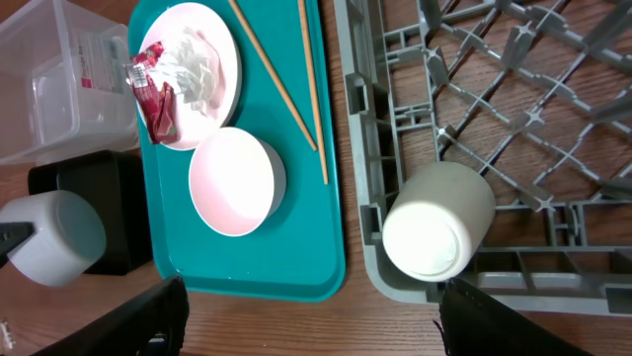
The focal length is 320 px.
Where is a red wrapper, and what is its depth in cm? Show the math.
Location: (156, 100)
Edge pixels: (143, 53), (164, 142)
Size in pixels = sqrt((164 - 143)^2 + (142 - 53)^2) = 91 px
Physical size: about 12.8 cm
Depth = focal length * physical size / size in pixels = 320 * 12.8 / 91 = 45.0 cm
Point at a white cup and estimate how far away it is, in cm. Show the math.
Location: (439, 218)
Edge pixels: (396, 200), (480, 242)
Size in pixels = sqrt((480 - 396)^2 + (242 - 200)^2) = 94 px
Physical size: about 5.8 cm
Depth = focal length * physical size / size in pixels = 320 * 5.8 / 94 = 19.7 cm
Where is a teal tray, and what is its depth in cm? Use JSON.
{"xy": [279, 263], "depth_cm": 38.6}
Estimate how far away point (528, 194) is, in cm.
21.1
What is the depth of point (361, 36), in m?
0.25
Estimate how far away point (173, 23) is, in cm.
41.7
